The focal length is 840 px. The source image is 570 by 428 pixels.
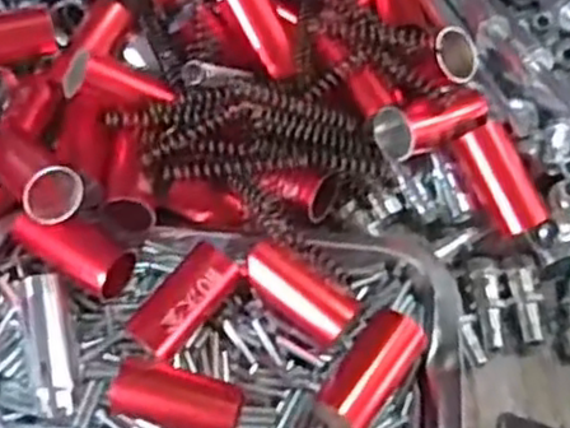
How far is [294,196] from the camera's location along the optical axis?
1.529 feet

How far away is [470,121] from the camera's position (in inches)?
18.92

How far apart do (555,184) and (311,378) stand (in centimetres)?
18.1

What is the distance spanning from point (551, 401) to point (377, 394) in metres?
0.108

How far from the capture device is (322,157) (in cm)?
46.0

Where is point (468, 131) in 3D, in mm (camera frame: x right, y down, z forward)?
(102, -46, 476)

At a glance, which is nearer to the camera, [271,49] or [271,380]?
[271,380]

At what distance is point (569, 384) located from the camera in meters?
0.458

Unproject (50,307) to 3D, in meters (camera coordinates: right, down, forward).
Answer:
(-0.119, 0.047, 0.416)

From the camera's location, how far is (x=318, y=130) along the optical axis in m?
0.457

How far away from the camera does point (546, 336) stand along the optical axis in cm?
47.2

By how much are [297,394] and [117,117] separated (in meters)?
0.178

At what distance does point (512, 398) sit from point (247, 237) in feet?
0.539

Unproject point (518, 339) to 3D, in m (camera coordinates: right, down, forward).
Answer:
(0.127, 0.068, 0.464)

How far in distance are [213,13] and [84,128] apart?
105 mm

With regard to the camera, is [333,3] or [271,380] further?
[333,3]

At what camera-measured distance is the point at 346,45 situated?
18.58 inches

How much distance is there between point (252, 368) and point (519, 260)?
16.5 cm

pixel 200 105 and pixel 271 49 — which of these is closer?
pixel 200 105

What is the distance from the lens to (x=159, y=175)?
1.454 ft

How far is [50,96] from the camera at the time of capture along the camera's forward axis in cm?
48.0
